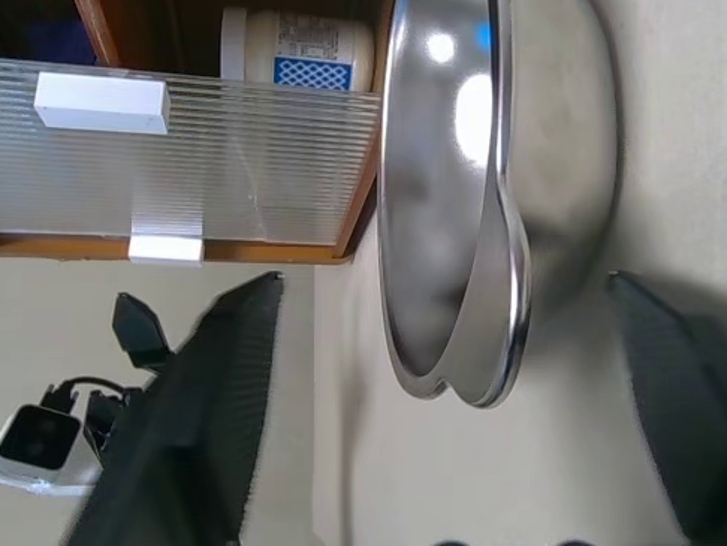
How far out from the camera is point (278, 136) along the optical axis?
0.344 metres

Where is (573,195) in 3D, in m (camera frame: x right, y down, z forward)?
(0.045, -0.017, 0.122)

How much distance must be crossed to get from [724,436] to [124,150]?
34.4 centimetres

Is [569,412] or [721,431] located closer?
[721,431]

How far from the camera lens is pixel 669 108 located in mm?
117

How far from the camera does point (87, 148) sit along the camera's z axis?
341 millimetres

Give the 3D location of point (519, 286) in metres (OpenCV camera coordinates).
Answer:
(0.028, 0.002, 0.103)

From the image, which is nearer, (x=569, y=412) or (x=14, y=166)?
(x=569, y=412)

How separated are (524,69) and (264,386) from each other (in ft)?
0.254

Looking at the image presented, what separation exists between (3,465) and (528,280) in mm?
344

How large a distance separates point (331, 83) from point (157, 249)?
0.219 metres

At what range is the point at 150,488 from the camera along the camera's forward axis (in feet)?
0.230

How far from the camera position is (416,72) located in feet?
0.755

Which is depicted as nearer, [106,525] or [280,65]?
[106,525]

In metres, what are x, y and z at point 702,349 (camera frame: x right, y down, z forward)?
(0.046, 0.010, 0.076)

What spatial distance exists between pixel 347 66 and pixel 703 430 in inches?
12.93

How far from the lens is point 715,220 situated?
104 mm

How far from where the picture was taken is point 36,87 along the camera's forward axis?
0.292 meters

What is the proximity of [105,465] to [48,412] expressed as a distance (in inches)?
13.27

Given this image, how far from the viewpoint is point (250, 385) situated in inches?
3.49

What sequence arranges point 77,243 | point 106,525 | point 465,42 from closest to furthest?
point 106,525
point 465,42
point 77,243

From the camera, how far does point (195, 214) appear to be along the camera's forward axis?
1.436 feet

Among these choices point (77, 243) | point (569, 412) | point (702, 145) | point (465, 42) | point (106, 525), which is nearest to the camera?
point (106, 525)
